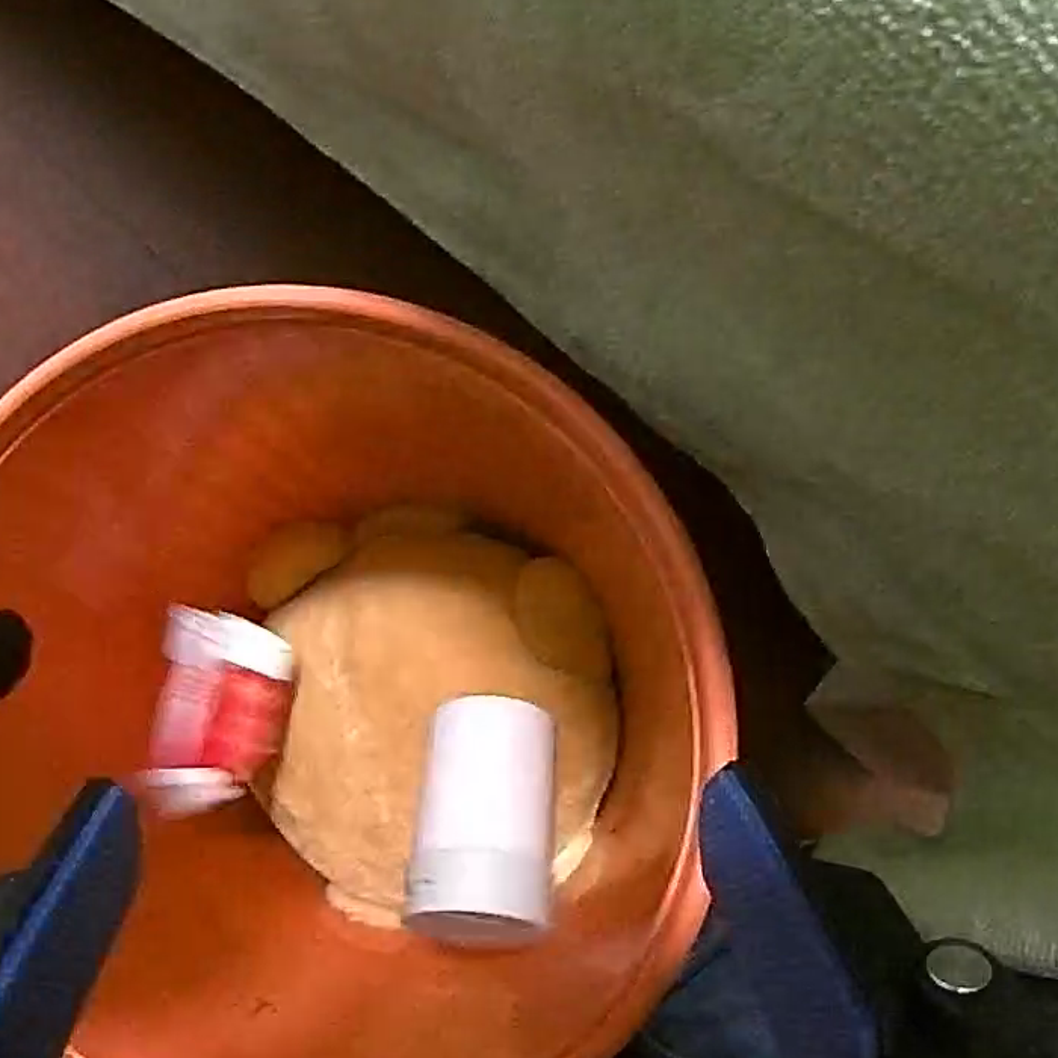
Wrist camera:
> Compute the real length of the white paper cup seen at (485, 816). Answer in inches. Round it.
3 inches or so.
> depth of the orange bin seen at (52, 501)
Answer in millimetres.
I'd estimate 274 millimetres.
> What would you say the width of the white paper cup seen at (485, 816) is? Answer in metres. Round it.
The white paper cup seen at (485, 816): about 0.05 metres.
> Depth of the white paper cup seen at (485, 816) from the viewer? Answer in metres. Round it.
Roughly 0.31 metres.
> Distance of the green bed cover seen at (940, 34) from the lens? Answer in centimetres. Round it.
It's about 7 centimetres away.
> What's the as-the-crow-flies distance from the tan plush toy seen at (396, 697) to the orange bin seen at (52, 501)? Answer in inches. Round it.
~6 inches
